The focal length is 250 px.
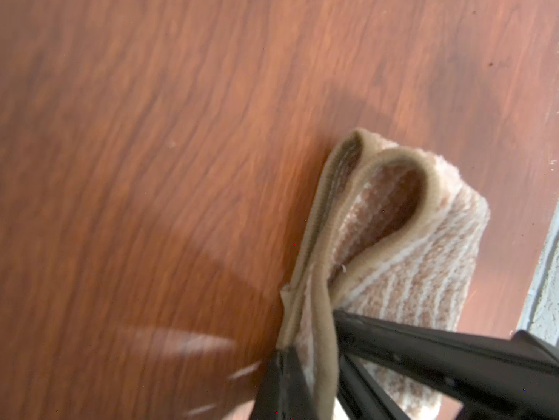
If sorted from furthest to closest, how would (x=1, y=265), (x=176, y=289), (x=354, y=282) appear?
1. (x=354, y=282)
2. (x=176, y=289)
3. (x=1, y=265)

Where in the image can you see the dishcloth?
(409, 253)

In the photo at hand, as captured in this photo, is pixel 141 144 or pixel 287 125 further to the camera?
pixel 287 125

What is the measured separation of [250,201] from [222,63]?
0.04 metres

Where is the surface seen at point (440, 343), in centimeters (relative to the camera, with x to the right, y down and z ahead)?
(5.6, 4.4, 8.7)

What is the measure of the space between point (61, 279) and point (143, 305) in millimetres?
20

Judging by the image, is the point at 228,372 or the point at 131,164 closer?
the point at 131,164

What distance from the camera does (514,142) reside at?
239 millimetres

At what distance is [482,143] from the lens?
0.632 ft

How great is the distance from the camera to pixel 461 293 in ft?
0.41

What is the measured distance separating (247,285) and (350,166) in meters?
0.06

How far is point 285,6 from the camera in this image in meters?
0.08

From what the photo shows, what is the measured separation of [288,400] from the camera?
0.223ft

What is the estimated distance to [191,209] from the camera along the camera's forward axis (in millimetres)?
74

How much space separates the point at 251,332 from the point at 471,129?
193mm

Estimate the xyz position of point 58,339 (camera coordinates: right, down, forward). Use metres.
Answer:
(-0.053, 0.029, 0.062)

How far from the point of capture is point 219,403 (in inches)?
3.66

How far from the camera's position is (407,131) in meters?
0.13
